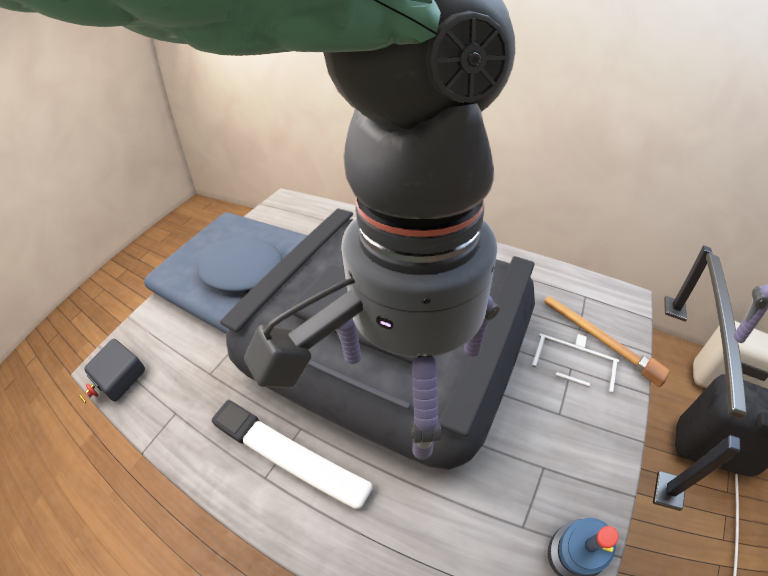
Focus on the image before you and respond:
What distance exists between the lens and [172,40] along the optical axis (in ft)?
0.33

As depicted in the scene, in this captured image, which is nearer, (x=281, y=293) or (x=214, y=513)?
(x=214, y=513)

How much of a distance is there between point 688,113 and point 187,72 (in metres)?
2.80

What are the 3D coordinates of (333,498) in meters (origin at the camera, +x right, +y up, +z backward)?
(-0.086, -0.360, -0.607)

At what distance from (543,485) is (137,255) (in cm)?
280.0

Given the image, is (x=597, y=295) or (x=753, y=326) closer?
(x=753, y=326)

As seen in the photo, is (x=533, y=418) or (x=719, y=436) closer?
(x=533, y=418)

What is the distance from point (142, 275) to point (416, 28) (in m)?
2.69

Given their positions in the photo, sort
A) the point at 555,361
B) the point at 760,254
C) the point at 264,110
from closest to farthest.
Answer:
the point at 555,361 → the point at 760,254 → the point at 264,110

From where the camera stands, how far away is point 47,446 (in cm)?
135.3

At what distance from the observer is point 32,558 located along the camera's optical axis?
93.2 cm

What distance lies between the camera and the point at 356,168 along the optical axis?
163 mm

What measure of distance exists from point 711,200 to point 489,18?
1745 mm

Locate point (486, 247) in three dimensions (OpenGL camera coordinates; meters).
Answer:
(0.052, 0.021, -0.195)

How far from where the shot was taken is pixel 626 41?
104.1 cm

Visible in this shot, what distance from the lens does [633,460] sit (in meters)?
0.60

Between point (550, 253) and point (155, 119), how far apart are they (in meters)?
2.79

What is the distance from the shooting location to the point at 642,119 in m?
1.20

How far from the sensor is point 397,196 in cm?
14.9

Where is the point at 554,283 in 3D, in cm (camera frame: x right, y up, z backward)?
(44.2, 1.2, -95.8)

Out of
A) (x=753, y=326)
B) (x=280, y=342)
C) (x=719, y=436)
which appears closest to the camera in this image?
(x=280, y=342)

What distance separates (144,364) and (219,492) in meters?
0.40

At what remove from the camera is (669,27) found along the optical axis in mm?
915
